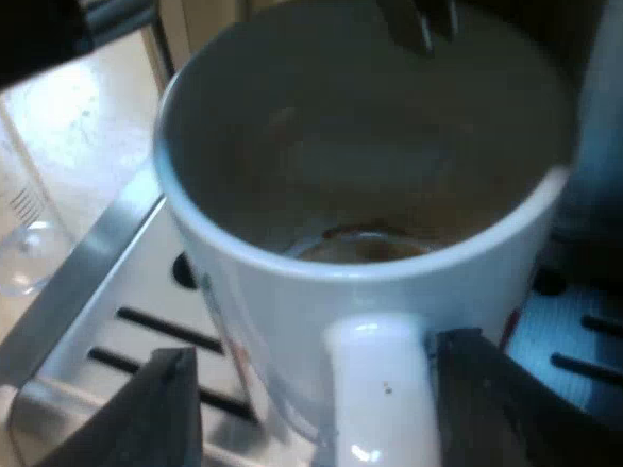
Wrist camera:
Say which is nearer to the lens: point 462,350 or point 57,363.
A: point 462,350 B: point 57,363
A
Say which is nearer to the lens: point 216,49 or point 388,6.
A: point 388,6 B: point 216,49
A
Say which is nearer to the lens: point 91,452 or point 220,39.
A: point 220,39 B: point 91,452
B
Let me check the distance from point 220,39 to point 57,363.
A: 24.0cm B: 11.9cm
B
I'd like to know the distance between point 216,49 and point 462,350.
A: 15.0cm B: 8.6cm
B
